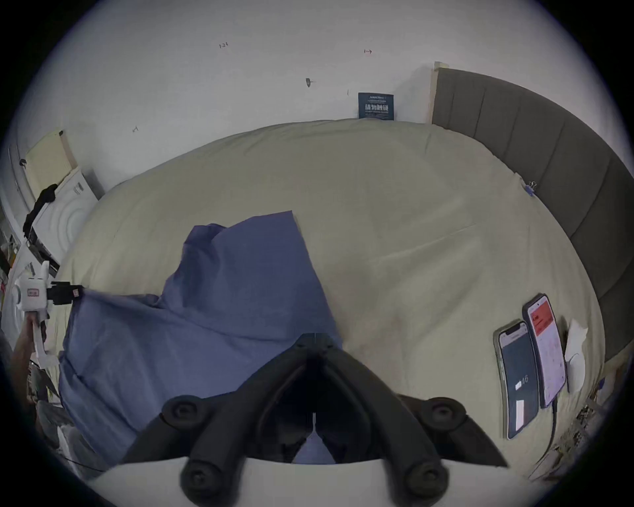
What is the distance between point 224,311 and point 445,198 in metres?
0.36

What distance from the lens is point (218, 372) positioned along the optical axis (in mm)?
146

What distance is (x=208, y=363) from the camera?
0.15 m

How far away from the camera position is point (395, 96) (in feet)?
2.10

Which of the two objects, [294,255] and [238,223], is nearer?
[294,255]

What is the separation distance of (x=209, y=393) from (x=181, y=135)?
1104mm

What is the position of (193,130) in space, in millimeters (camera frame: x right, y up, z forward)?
(-626, 625, 674)

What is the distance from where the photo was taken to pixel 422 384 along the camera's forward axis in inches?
5.03

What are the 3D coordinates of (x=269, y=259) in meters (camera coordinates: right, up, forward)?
(-0.057, -0.006, 0.219)

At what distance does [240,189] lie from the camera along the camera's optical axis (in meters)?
0.33

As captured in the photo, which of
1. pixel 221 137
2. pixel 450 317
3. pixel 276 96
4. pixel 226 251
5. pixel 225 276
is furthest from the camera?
pixel 221 137

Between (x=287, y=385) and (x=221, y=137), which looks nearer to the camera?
(x=287, y=385)

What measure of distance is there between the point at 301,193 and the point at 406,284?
0.21 metres

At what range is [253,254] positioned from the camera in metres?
0.22

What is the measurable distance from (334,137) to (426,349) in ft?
1.76

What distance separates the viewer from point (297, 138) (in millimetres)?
494

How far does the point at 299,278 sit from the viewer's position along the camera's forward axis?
0.20 metres

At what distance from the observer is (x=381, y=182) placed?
30.1 centimetres

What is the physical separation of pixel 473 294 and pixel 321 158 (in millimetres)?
375

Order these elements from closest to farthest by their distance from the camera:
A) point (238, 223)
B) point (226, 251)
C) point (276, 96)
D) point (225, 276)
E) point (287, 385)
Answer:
1. point (287, 385)
2. point (225, 276)
3. point (226, 251)
4. point (238, 223)
5. point (276, 96)

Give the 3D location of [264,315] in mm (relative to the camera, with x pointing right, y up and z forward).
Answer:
(-54, -62, 179)

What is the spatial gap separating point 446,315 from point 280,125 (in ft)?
2.78

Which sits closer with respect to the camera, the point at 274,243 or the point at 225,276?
the point at 225,276
